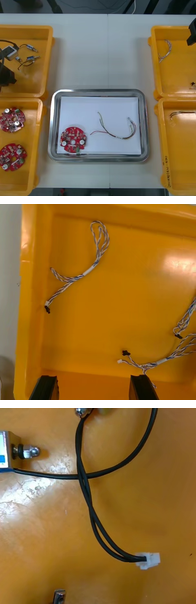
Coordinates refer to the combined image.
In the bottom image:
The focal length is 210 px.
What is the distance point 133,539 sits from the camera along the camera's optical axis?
9.9cm

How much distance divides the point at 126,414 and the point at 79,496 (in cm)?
3.9

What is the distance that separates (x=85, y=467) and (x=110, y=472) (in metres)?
0.012

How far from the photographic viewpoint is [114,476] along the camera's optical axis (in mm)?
94

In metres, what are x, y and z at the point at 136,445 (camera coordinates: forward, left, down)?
(0.092, -0.016, -0.026)

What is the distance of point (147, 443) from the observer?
0.303 ft

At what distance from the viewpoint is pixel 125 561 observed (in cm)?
7.1

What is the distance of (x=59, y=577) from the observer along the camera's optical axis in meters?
0.100

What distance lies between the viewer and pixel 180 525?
0.099 m

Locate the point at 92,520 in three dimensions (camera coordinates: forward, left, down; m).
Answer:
(0.078, 0.002, 0.006)

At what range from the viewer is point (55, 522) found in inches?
3.75

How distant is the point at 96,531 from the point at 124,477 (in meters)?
0.031

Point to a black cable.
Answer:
(90, 502)

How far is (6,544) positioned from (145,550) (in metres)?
0.067

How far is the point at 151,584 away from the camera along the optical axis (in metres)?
0.103
